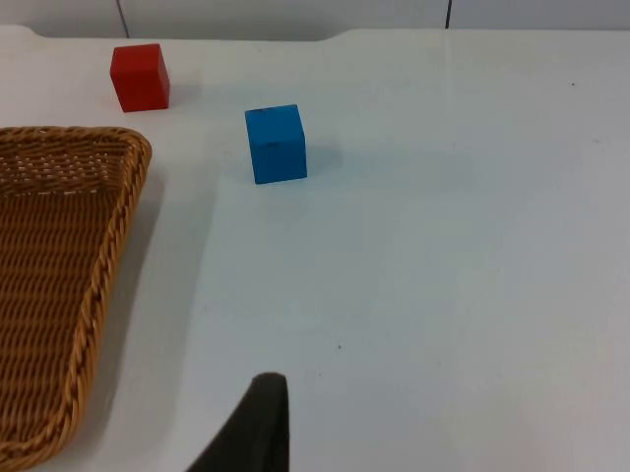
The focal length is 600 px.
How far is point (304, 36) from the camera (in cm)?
76.6
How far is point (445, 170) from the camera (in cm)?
57.0
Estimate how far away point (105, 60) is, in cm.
71.3
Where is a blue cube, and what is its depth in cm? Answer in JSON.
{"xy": [276, 144], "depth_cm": 52.6}
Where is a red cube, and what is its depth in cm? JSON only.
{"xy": [139, 78], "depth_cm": 61.5}
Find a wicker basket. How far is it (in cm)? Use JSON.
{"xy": [59, 296], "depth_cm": 47.2}
